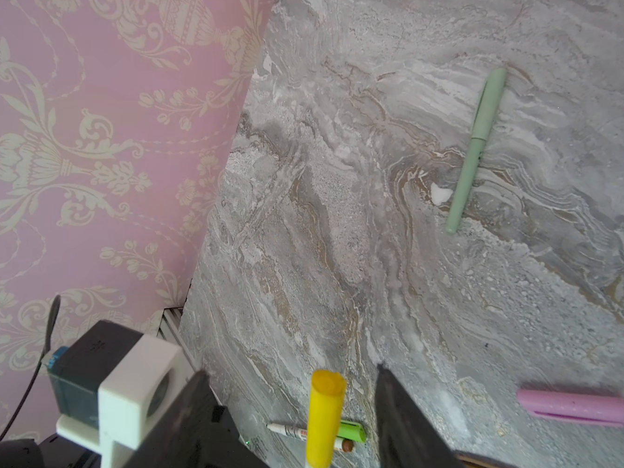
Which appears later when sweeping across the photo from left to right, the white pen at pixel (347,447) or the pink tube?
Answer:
the pink tube
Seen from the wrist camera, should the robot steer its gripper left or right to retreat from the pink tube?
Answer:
left
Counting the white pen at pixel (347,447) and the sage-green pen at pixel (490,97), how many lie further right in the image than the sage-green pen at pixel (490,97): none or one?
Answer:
none
